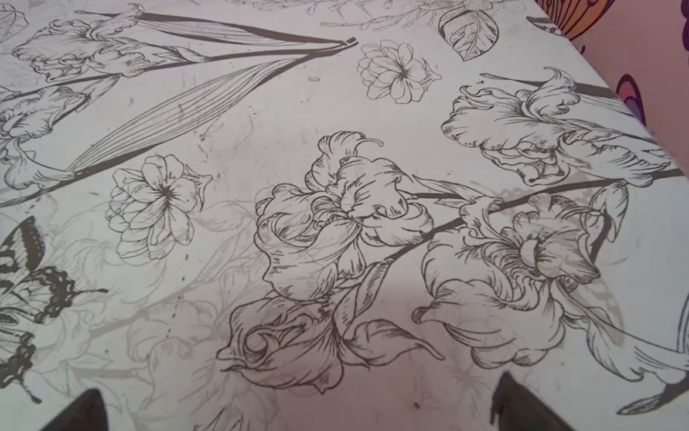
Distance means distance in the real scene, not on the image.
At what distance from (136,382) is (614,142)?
285 millimetres

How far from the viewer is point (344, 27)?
302 millimetres

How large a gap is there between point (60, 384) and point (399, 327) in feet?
0.47

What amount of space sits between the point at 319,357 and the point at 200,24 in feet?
0.82

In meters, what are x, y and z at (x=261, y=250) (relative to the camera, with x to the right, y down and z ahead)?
(-0.042, 0.016, 0.195)

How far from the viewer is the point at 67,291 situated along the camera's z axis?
0.17 metres

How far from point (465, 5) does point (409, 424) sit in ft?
0.98

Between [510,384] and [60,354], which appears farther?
[60,354]

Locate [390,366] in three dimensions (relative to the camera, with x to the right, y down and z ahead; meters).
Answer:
(0.018, 0.058, 0.173)

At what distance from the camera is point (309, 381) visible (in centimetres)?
16.6

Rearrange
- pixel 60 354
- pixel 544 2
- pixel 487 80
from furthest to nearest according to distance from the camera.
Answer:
pixel 544 2 → pixel 487 80 → pixel 60 354

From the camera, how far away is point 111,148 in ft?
0.72

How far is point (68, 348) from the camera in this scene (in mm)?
161

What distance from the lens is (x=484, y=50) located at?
29.8 cm

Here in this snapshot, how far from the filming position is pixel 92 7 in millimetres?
293

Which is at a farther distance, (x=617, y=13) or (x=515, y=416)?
(x=617, y=13)

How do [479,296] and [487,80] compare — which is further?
[487,80]

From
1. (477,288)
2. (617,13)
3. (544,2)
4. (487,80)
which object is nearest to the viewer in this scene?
(477,288)

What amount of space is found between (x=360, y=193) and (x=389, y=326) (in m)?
0.07

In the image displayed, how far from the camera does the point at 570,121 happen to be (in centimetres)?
26.4

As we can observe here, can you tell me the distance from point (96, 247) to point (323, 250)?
11.3 centimetres

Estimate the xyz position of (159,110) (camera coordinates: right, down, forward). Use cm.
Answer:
(-12.0, -6.3, 23.8)

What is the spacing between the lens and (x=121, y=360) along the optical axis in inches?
6.35
